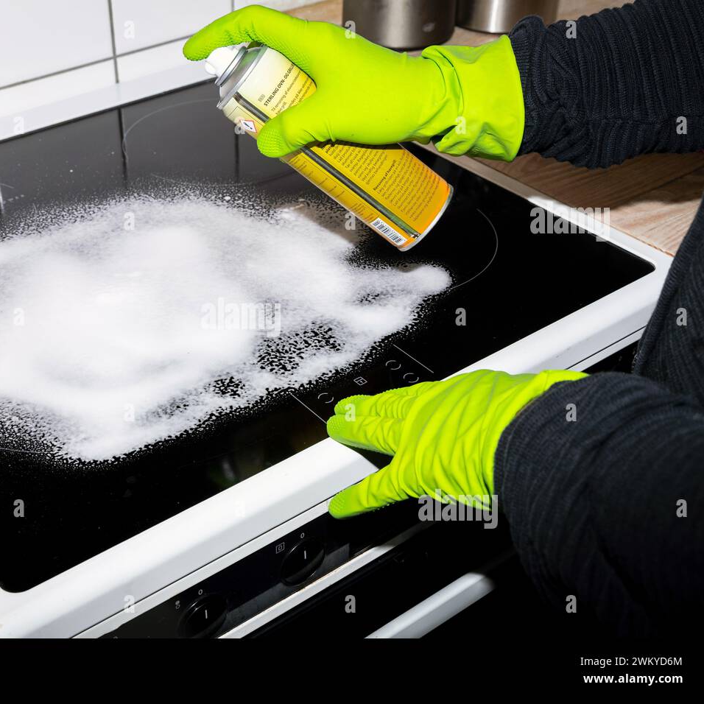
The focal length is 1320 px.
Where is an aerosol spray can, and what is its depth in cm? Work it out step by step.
Location: (333, 165)
Endpoints: (212, 54), (432, 226)
Size in the image = sqrt((432 - 212)^2 + (226 - 54)^2) = 279 px
Actual size: about 20.2 cm
Depth = focal length * actual size / size in the image = 1320 * 20.2 / 279 = 95.6 cm
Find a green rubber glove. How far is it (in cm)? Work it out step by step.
Location: (434, 437)
Endpoints: (331, 500), (584, 373)
Size in the image = sqrt((584 - 331)^2 + (500 - 373)^2) = 283 px
Actual size: about 18.9 cm
Depth = focal length * actual size / size in the image = 1320 * 18.9 / 283 = 88.2 cm
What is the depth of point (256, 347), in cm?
96.5
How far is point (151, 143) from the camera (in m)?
1.217
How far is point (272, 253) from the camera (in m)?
1.055
